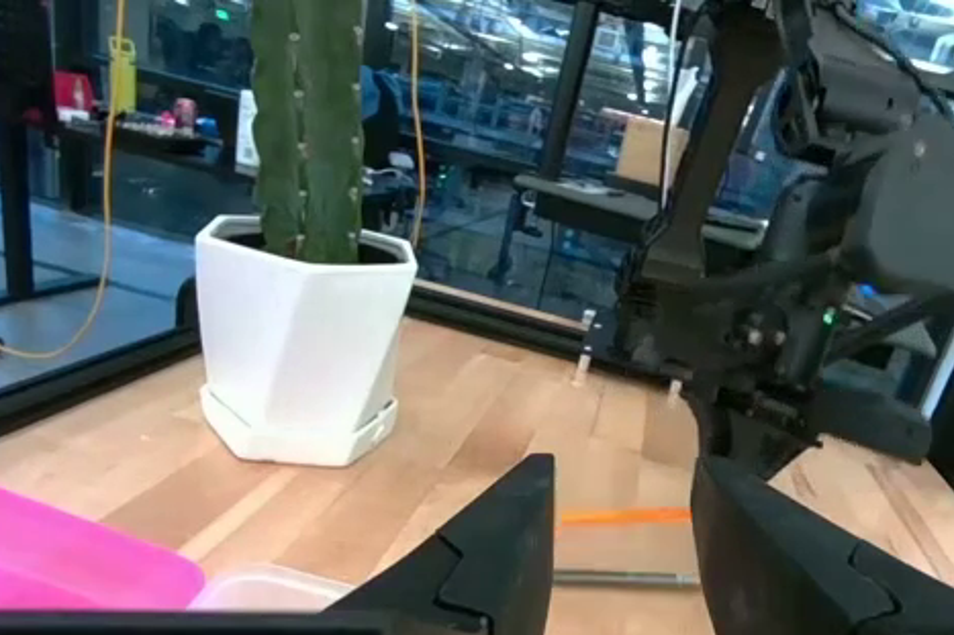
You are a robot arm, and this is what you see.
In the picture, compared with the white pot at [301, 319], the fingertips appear lower.
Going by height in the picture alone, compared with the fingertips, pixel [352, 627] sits lower.
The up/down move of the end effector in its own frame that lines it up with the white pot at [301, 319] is 4.6 centimetres down.
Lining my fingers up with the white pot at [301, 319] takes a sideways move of 16.8 centimetres to the left.
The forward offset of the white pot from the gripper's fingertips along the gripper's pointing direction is 27.7 centimetres.
